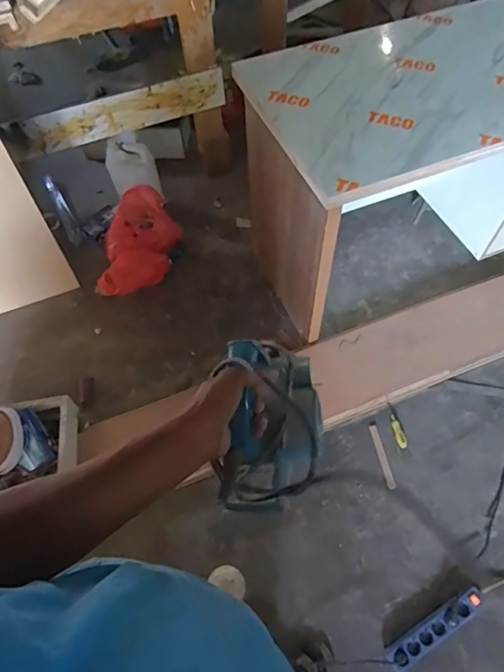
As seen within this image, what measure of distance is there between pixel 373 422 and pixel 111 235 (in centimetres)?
130.2

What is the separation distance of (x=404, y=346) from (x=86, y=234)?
1.40 meters

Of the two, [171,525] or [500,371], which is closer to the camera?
[171,525]

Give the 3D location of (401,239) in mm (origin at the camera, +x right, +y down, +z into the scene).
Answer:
(655, -425, 1965)

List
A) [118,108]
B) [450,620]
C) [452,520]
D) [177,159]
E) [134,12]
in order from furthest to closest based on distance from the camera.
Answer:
[177,159]
[118,108]
[134,12]
[452,520]
[450,620]

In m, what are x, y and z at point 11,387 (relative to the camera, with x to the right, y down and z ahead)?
(-0.907, 0.196, 1.683)

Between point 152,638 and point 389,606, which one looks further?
point 389,606

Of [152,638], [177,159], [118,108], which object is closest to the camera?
[152,638]

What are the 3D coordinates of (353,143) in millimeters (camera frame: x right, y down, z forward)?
(250, -474, 1101)

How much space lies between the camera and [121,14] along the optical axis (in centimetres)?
156.2

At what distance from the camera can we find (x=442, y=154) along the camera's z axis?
1.06 meters

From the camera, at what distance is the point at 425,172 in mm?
1047

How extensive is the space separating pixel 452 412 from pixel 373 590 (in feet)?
2.04

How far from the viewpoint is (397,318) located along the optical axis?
5.423ft

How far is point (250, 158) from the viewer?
5.307 feet

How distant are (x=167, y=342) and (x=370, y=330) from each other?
2.524ft

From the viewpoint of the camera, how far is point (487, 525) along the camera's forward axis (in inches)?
52.02

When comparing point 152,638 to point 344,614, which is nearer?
point 152,638

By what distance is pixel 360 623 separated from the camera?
121.2cm

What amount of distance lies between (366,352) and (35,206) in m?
1.46

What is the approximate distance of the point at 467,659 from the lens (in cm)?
115.9

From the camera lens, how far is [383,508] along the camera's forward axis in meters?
1.35

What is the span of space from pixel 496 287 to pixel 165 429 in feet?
5.66
